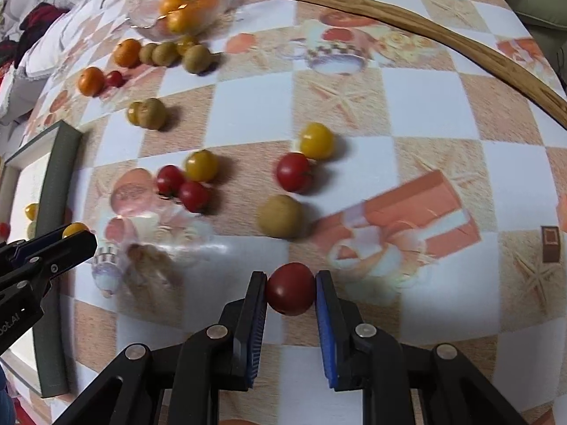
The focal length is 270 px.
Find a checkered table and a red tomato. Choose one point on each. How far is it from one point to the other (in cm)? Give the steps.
Checkered table: pixel (428, 96), depth ≈ 16.4 cm
Red tomato: pixel (290, 288), depth ≈ 11.2 cm
Gap in the image plane ≈ 15.2 cm
Depth gap = 16.4 - 11.2 = 5.2 cm
Distance = sqrt(gap in the image plane^2 + depth gap^2) = sqrt(15.2^2 + 5.2^2) = 16.1 cm
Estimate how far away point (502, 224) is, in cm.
13.2
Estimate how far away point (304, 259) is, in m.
0.153
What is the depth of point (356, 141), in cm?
16.6
